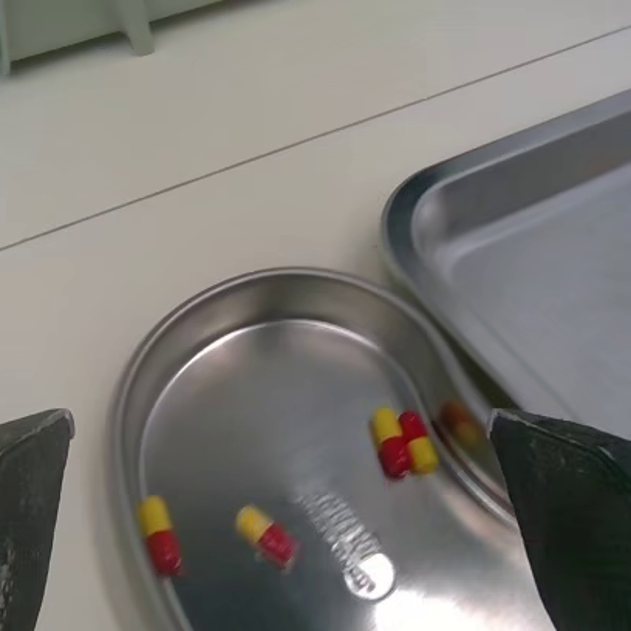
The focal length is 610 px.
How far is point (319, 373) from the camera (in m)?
0.195
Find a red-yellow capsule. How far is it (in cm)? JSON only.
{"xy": [155, 518], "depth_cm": 16.8}
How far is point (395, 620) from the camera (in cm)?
15.8
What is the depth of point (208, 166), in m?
0.268
